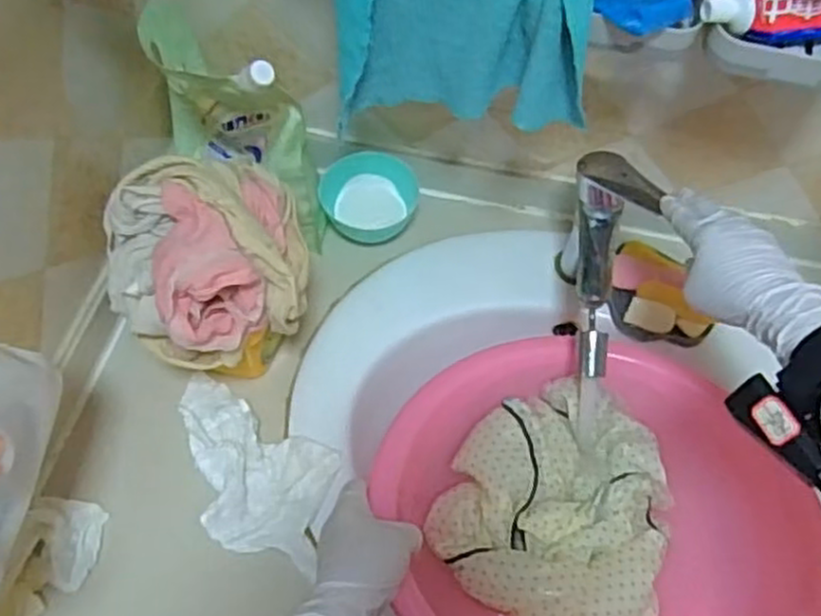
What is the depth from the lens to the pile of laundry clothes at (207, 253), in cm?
60.3
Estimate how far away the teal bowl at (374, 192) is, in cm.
81.5
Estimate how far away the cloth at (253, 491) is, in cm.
65.5
